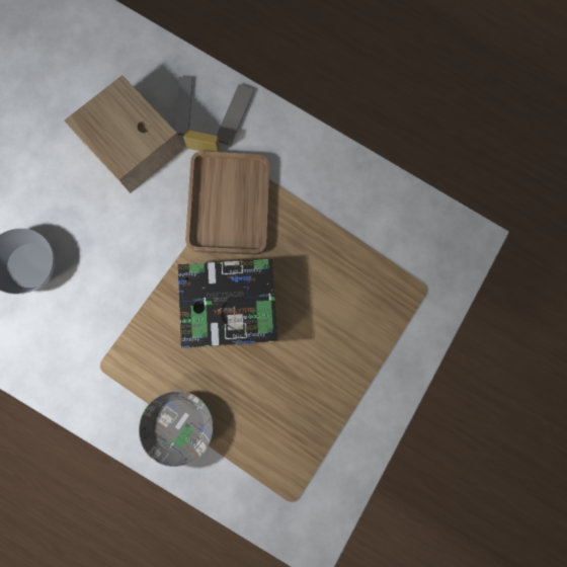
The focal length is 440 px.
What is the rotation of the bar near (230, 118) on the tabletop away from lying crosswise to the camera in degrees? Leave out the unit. 69
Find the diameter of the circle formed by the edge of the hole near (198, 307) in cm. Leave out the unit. 1.9
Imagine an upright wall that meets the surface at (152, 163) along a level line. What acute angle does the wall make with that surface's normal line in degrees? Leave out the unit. 90
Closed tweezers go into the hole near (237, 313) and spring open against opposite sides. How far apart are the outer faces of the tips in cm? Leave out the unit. 5.1
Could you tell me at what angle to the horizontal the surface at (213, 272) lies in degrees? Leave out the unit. 0
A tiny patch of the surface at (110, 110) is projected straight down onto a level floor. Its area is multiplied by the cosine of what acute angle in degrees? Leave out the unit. 0
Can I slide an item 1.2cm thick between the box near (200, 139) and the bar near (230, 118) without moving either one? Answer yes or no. No.
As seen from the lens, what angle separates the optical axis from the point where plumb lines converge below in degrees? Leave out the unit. 9
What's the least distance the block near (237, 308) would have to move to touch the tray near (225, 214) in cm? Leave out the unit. 1.8
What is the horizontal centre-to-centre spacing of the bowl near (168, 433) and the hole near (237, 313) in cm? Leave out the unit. 19.6
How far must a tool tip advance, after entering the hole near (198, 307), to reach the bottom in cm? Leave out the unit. 2.9
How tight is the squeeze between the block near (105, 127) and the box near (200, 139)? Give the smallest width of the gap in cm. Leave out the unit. 0.7
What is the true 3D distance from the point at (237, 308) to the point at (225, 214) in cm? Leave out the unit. 16.9
